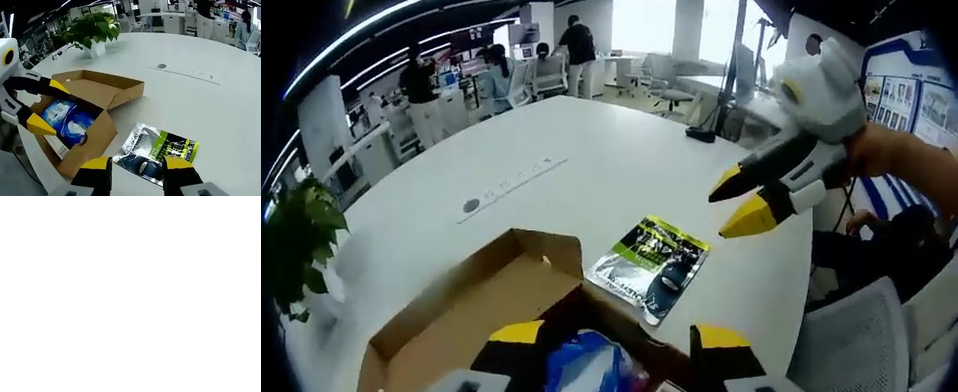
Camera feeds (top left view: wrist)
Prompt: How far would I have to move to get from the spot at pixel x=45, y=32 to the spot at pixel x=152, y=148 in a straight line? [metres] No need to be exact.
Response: 7.00 m

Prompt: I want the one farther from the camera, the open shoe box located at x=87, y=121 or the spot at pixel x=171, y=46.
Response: the spot at pixel x=171, y=46

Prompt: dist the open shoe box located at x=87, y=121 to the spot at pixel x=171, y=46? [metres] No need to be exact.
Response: 0.62 m

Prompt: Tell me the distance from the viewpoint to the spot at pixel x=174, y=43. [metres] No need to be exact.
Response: 0.67 m

